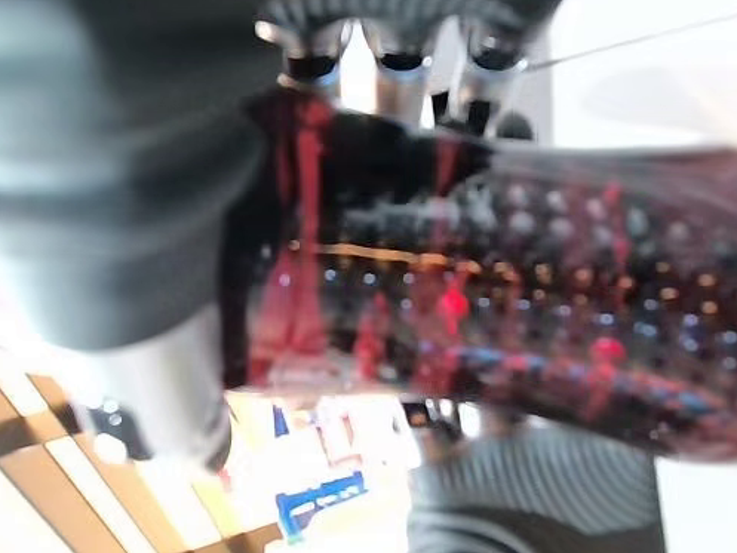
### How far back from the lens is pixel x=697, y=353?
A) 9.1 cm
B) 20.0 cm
A

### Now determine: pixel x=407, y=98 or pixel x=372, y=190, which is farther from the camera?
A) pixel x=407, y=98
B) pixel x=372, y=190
A

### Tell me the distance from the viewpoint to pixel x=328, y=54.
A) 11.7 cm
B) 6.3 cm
A

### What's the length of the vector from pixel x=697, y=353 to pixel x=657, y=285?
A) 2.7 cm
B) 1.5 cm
B

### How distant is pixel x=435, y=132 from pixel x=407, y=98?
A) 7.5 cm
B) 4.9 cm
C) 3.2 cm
B

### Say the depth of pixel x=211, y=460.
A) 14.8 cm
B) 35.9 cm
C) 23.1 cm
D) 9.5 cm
D

